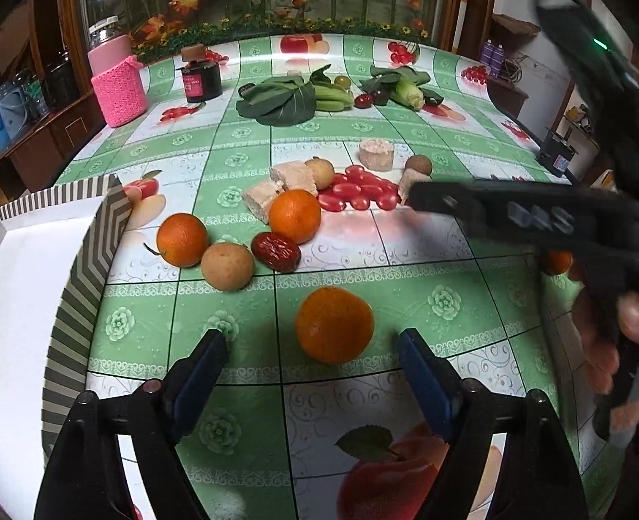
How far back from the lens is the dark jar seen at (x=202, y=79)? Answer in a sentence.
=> The distance from the camera to the dark jar seen at (x=202, y=79) comes out to 270 mm.
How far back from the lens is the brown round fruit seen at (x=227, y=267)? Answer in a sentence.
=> The distance from the camera to the brown round fruit seen at (x=227, y=267) comes out to 120 mm.
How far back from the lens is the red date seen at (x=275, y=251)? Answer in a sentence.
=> The distance from the camera to the red date seen at (x=275, y=251) comes out to 132 mm.
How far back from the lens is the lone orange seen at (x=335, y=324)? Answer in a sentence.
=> The distance from the camera to the lone orange seen at (x=335, y=324) comes out to 99 mm.
